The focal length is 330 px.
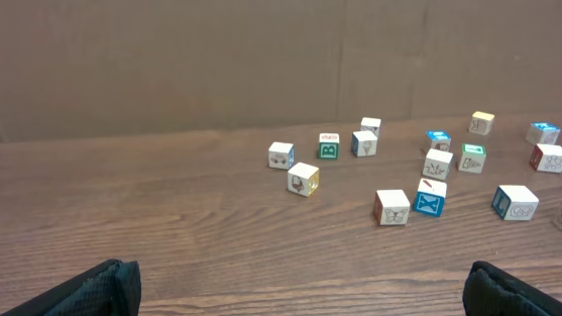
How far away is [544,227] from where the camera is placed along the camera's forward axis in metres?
0.350

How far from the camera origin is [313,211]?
0.394 meters

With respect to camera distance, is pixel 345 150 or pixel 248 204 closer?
pixel 248 204

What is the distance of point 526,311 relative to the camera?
6.4 cm

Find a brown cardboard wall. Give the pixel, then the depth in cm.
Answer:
(268, 50), 55.9 cm

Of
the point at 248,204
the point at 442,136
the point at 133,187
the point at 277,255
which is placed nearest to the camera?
the point at 277,255

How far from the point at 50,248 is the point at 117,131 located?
30.2cm

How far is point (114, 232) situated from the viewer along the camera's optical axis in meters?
0.372

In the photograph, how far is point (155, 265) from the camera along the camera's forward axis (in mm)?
326

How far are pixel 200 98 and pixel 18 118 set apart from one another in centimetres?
32.6

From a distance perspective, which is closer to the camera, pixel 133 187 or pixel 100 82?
pixel 133 187

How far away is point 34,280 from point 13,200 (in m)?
0.181

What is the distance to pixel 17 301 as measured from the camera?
0.963 feet

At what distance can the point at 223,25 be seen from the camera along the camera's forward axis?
53.5cm

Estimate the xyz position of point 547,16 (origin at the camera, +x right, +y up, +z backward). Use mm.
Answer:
(473, 251, -567)

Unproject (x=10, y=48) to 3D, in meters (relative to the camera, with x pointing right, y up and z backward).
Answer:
(-0.436, 0.176, -0.539)

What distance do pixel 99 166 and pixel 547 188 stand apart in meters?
0.638

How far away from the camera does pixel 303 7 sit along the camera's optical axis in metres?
0.530
